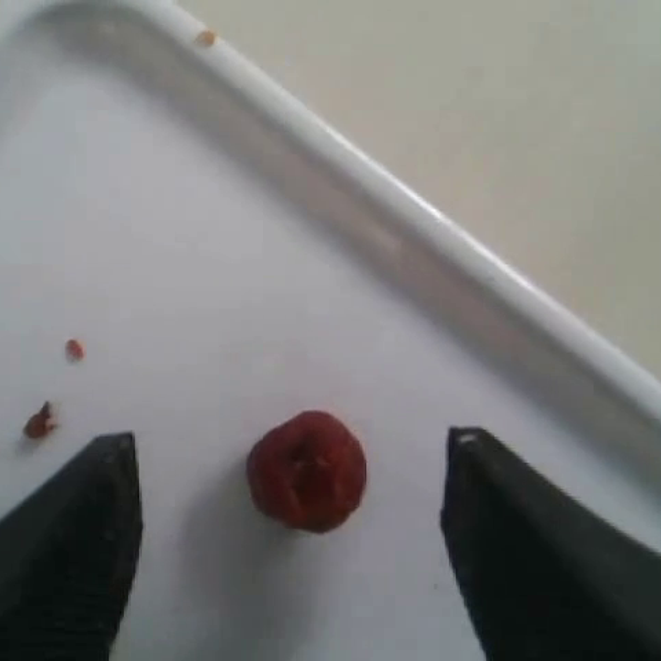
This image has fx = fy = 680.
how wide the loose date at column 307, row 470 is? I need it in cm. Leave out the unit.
2.4
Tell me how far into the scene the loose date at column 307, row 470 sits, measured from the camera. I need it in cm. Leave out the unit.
13.6
